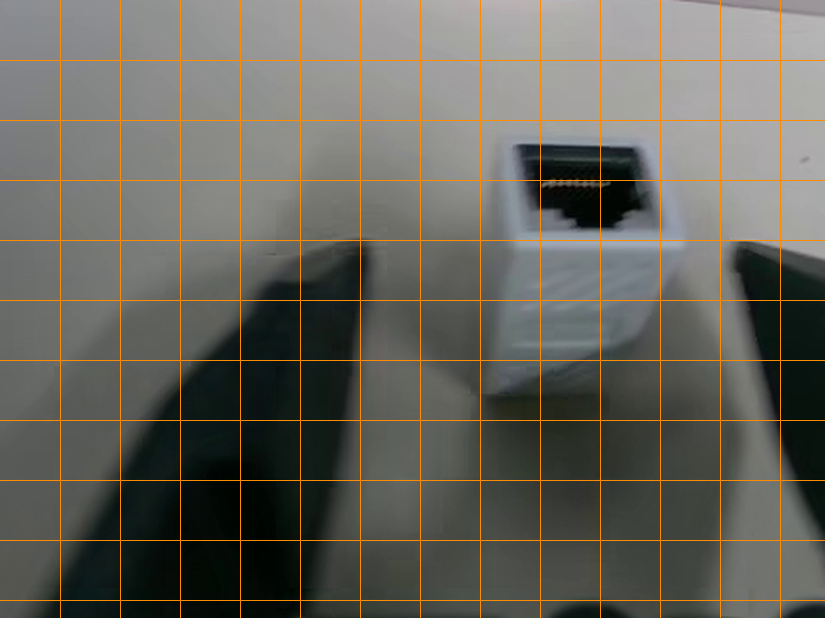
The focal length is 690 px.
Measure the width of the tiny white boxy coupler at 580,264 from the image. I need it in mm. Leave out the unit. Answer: 21
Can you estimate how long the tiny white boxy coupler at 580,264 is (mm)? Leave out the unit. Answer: 36
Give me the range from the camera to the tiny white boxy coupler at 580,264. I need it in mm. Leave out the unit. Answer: 84
